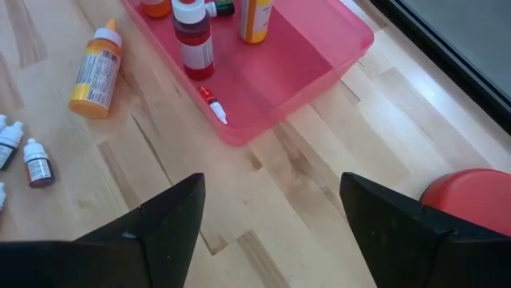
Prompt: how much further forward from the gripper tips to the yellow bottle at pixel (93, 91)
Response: 155 millimeters

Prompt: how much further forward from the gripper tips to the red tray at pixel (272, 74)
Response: 224 millimeters

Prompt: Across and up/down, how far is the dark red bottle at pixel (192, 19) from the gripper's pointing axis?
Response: Left 63 millimeters / up 77 millimeters

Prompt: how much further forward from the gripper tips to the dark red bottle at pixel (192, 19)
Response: 148 millimeters

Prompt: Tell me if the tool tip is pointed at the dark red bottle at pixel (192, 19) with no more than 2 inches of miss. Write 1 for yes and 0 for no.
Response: 0

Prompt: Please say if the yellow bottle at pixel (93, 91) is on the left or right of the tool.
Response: Left

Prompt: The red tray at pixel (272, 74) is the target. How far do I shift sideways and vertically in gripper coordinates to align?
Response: Right 11 millimeters / up 23 millimeters

